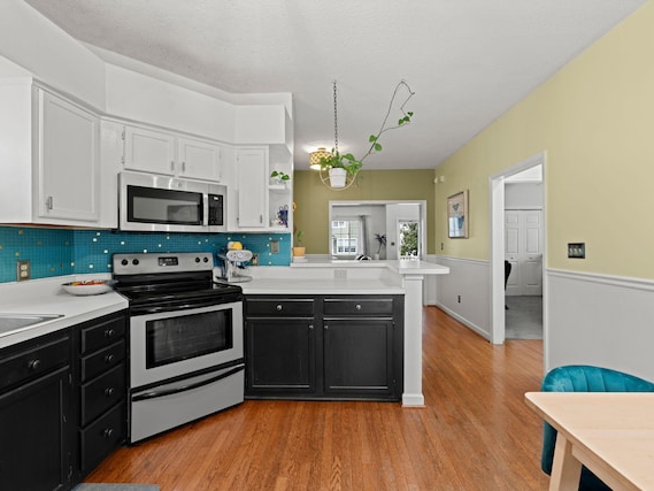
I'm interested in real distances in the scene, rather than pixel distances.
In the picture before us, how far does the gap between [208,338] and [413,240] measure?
6591 mm

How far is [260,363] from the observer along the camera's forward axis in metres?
2.76

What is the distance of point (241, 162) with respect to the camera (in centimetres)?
316

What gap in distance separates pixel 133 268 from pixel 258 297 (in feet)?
3.28

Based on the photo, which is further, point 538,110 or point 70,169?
point 538,110

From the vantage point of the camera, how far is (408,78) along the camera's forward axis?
3.07 m

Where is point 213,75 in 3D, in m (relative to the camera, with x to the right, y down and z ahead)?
(-0.96, -1.43, 3.01)

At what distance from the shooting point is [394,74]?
9.77 feet

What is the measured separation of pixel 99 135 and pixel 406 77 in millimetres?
2413

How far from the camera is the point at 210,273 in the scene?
318cm

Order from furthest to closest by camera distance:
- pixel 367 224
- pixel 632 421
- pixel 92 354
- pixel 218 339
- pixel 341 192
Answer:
1. pixel 367 224
2. pixel 341 192
3. pixel 218 339
4. pixel 92 354
5. pixel 632 421

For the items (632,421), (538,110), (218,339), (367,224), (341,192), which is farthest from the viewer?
(367,224)

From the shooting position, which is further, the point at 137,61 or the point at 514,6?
the point at 137,61

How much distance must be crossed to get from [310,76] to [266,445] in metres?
2.78

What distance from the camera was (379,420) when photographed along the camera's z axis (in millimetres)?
2488

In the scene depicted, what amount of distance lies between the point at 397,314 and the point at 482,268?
95.9 inches

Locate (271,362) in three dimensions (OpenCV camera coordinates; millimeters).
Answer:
(-426, 903, 2754)

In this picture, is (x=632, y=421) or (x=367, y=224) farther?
(x=367, y=224)

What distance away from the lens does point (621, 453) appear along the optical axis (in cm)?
78

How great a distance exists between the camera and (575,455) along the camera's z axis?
0.92m

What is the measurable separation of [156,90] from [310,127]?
1962 millimetres

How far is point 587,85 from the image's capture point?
2594 mm

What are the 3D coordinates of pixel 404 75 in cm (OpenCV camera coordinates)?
(64, -142, 300)
